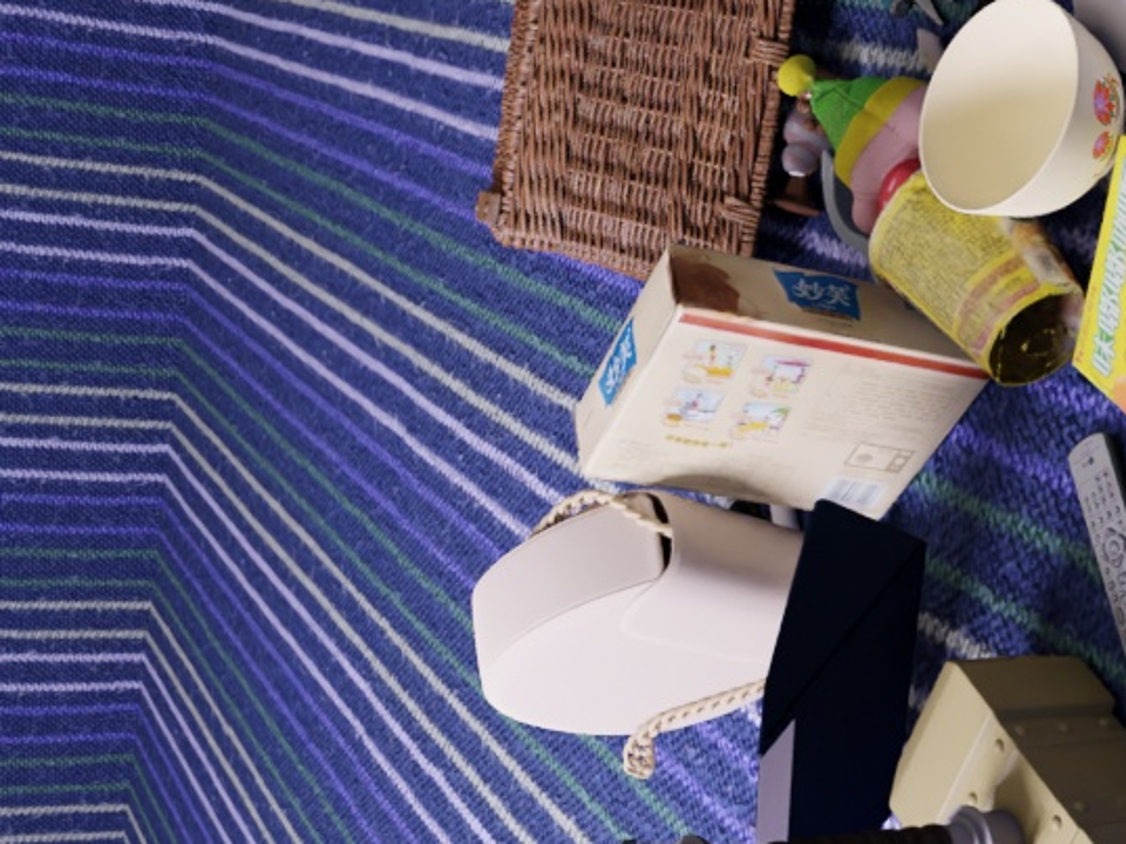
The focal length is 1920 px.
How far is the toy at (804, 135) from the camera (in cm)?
129.0
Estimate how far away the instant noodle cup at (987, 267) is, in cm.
106.4
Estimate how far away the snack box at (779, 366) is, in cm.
113.7
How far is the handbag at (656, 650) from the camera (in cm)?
121.5
